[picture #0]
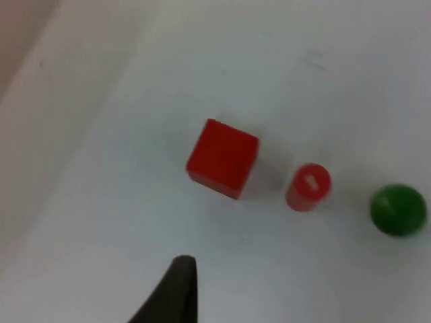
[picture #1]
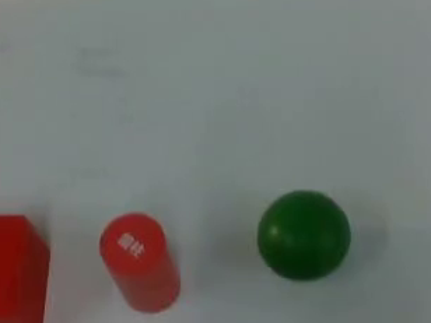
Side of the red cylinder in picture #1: left.
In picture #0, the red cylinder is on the right.
